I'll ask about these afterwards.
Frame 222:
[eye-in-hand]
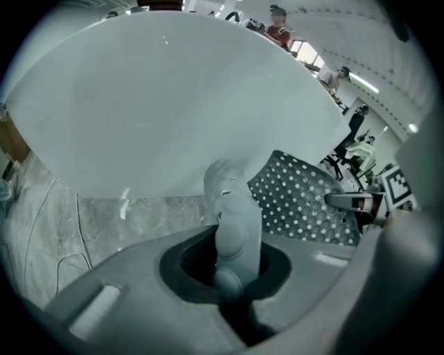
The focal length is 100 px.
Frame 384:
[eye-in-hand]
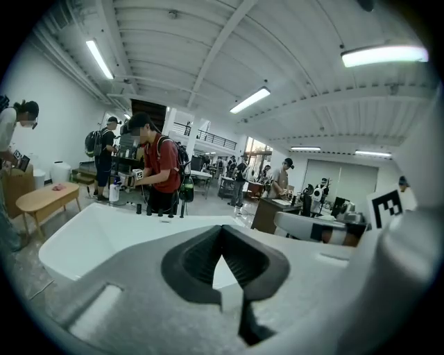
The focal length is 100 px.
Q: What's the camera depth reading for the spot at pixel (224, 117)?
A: 311.0cm
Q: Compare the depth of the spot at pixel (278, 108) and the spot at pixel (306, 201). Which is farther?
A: the spot at pixel (278, 108)
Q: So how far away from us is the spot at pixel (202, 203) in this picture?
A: 269.0cm
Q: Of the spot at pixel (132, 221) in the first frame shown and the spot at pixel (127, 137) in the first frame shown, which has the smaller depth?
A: the spot at pixel (127, 137) in the first frame shown
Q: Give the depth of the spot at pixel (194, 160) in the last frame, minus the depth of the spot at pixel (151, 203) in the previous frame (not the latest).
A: 286.4cm
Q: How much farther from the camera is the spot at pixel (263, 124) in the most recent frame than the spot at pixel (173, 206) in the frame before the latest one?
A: 252.4cm
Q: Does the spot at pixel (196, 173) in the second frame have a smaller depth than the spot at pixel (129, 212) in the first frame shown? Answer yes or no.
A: no
